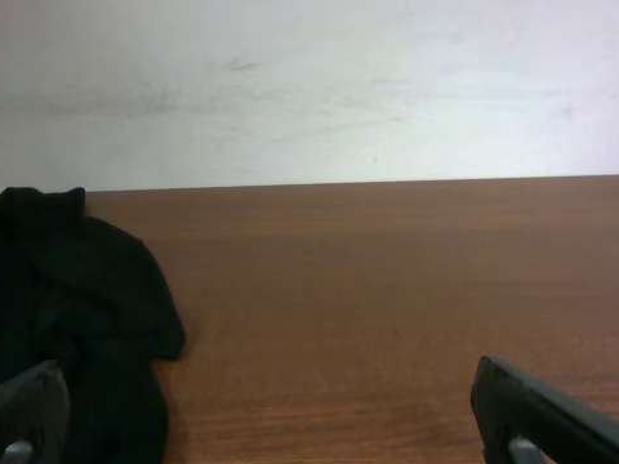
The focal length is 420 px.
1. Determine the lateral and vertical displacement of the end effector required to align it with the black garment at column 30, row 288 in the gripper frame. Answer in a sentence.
The gripper should go 22.3 cm to the left and 14.2 cm down.
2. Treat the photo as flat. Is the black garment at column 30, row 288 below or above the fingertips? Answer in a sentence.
In the photo, the black garment at column 30, row 288 is above the fingertips.
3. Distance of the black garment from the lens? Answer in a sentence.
The depth is 38.2 cm.
